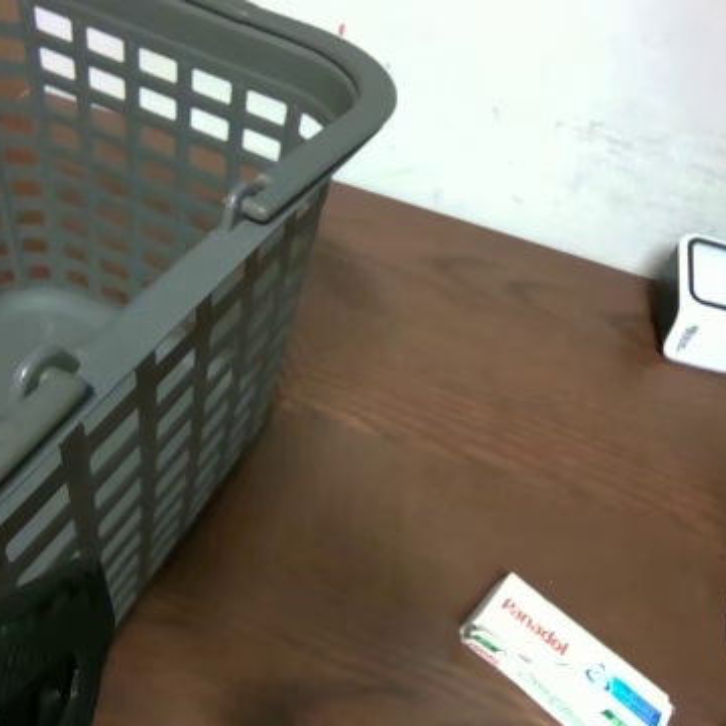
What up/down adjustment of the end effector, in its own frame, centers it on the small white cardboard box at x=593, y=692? down: 27.7 cm
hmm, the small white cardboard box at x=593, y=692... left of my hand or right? right
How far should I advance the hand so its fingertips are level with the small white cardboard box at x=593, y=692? about 19.3 cm
